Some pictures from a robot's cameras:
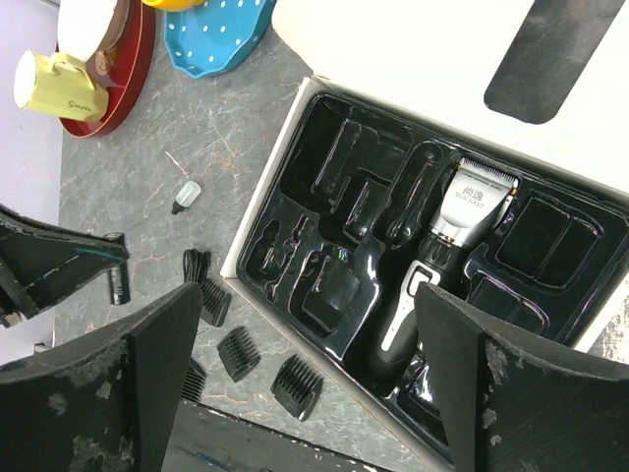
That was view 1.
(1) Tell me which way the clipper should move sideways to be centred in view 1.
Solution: left
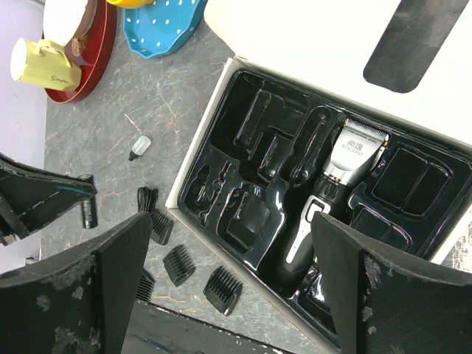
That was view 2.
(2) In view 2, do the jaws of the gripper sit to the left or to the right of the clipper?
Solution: left
